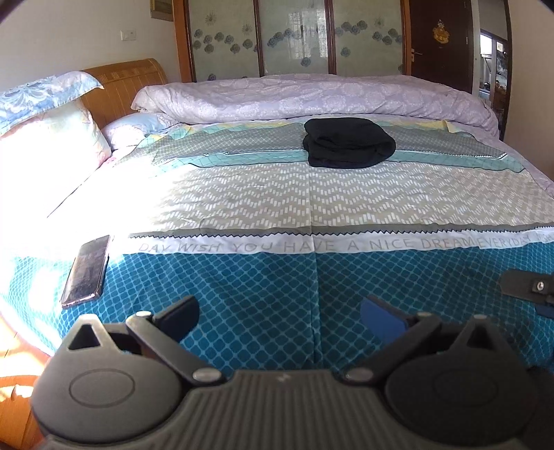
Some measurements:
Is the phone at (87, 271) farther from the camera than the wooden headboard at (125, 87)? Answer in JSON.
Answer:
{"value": false}
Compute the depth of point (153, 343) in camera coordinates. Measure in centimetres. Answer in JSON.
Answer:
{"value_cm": 7.3}
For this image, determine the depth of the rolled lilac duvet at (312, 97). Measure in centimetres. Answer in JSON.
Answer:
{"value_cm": 95.8}
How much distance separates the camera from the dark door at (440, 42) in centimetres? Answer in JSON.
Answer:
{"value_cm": 148.6}
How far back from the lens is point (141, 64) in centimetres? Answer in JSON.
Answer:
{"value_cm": 138.9}
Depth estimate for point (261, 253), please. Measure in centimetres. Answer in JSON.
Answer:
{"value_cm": 31.0}
